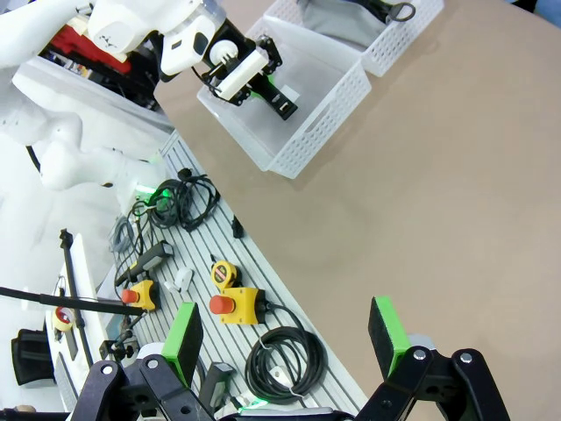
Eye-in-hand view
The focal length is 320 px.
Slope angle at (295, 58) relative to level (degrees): 1 degree
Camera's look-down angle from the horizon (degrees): 51 degrees
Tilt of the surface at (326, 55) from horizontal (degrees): 80 degrees
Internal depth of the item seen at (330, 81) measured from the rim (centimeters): 7.3 cm
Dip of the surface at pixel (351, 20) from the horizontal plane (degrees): 85 degrees
